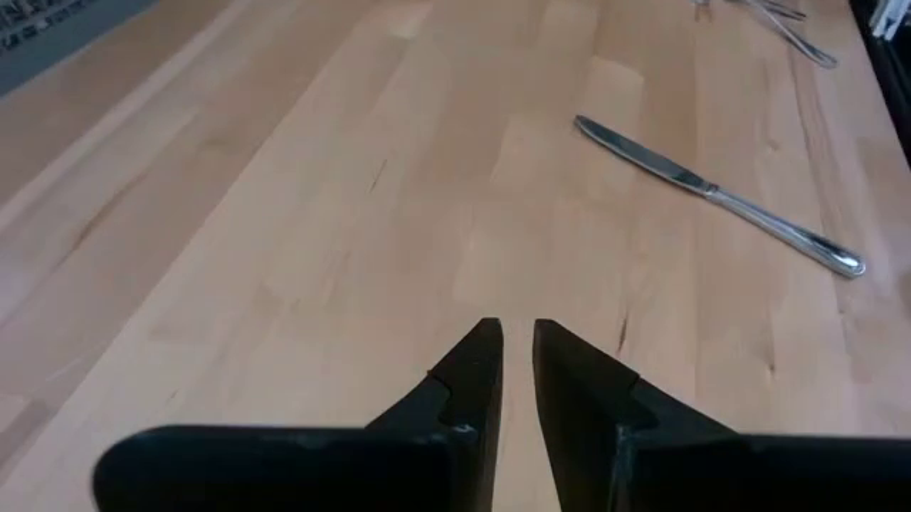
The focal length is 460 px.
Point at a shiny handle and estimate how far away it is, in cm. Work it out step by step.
Location: (802, 239)
Opposite edges: (708, 191), (863, 272)
Span in pixels = sqrt((863 - 708)^2 + (272 - 191)^2) = 175 px
Actual span: about 11.0 cm
Distance = focal length * actual span / span in pixels = 460 * 11.0 / 175 = 28.9 cm
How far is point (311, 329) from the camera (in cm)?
22.8
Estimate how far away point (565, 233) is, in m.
0.283
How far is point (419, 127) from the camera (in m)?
0.313
